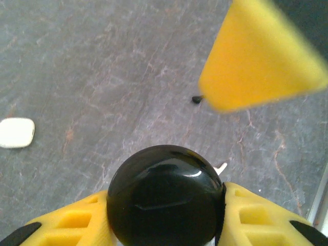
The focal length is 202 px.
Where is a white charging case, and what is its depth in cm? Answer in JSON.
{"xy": [16, 132], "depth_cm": 28.3}
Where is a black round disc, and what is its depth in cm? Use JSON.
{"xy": [165, 197], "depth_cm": 7.4}
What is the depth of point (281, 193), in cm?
31.6
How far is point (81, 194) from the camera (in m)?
0.276
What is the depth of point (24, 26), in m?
0.393
